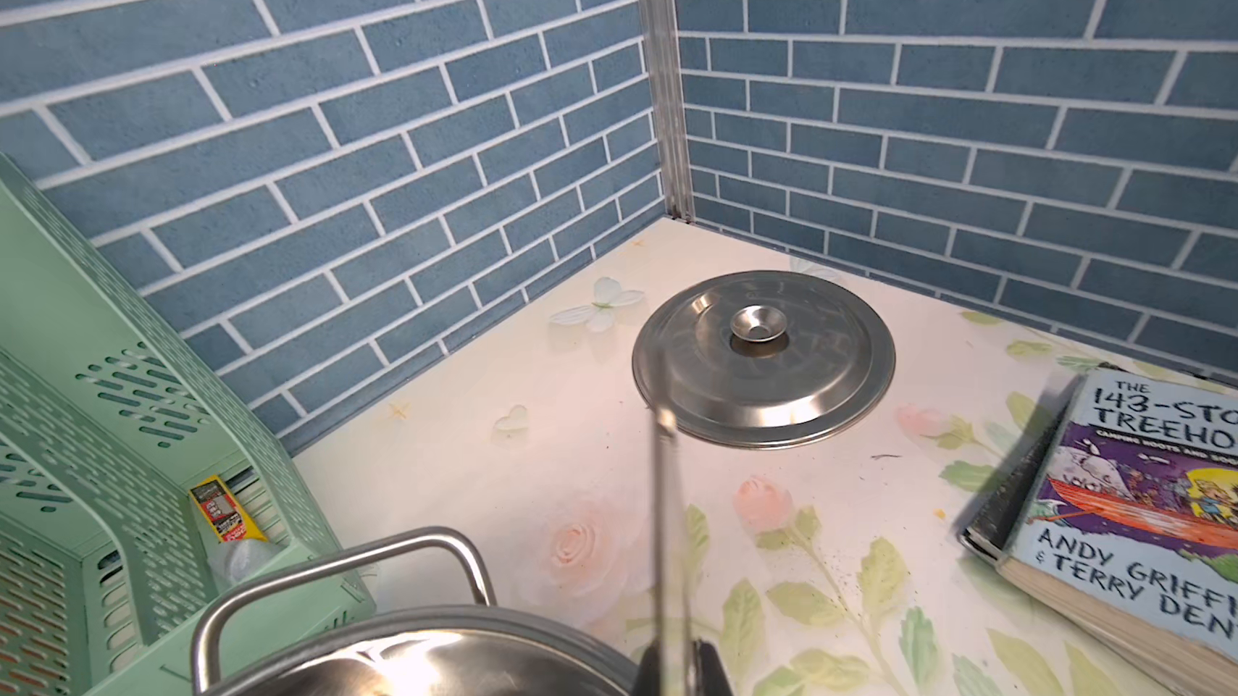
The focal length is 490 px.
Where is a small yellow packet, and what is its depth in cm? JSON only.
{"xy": [224, 515], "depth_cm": 41.8}
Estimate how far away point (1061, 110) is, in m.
0.423
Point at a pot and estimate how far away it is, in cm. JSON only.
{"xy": [379, 690], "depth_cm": 17.9}
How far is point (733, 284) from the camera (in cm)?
56.3
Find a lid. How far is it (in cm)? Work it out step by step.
Pixel: (779, 349)
Opposite edges: (633, 359), (894, 359)
Apparent size = 894 - 633 = 261 px
Real size ≈ 25.6 cm
Depth = focal length · real size / apparent size = 490 · 25.6 / 261 = 48.1 cm
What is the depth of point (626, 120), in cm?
66.2
